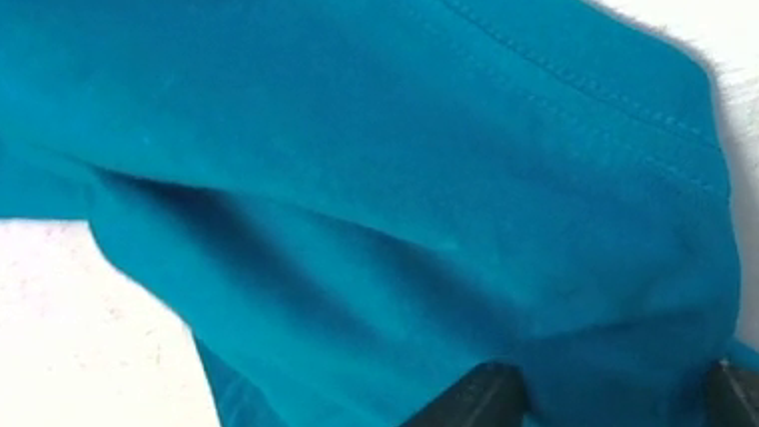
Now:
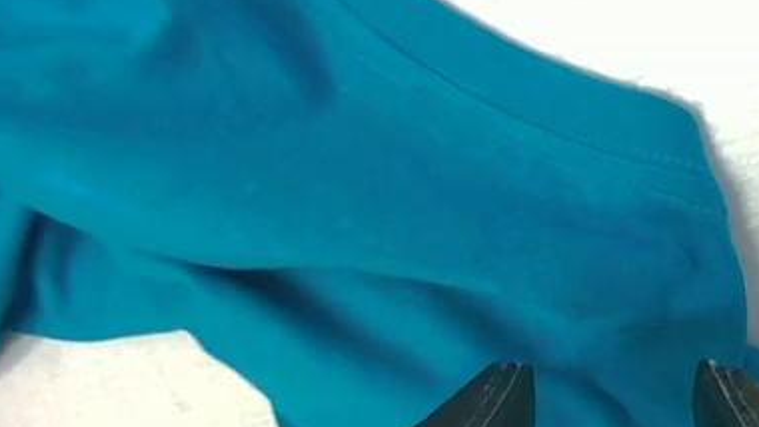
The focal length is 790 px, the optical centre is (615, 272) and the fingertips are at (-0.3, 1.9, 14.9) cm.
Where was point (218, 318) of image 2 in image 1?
[127, 228]
